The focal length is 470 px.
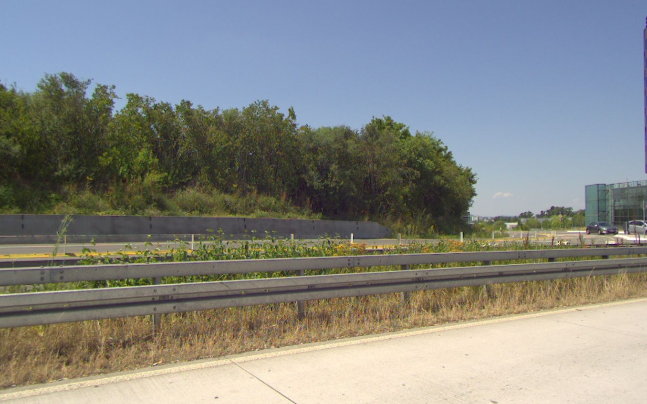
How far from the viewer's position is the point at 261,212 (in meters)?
24.9

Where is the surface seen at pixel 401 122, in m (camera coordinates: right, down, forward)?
(6.96, -6.93, 43.72)

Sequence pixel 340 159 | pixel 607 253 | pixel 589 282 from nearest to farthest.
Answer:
pixel 589 282 → pixel 607 253 → pixel 340 159

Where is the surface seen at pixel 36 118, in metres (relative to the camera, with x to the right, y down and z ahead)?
(-12.19, -3.43, 19.01)

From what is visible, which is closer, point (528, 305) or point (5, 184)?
point (528, 305)

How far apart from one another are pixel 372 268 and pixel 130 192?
16.0m

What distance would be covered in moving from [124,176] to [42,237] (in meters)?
4.99

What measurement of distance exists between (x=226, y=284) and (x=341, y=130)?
31923 millimetres

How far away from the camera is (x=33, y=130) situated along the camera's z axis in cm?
1973

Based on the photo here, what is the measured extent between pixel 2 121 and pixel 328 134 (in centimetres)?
1835

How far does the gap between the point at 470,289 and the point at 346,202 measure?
2517 centimetres

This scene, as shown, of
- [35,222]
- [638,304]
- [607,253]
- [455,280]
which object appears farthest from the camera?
[35,222]

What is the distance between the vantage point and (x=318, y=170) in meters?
29.2

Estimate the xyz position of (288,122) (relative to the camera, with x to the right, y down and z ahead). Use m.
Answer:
(-2.13, -4.60, 28.28)

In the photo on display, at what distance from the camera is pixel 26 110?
18.5 metres

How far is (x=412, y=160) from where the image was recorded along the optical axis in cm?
3932

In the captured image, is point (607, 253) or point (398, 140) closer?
point (607, 253)

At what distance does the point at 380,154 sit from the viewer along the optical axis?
35777mm

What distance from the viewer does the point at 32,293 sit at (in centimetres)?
572

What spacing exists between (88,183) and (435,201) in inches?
1436

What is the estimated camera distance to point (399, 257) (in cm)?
744

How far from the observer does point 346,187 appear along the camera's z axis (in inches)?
1407

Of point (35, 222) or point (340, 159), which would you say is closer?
point (35, 222)
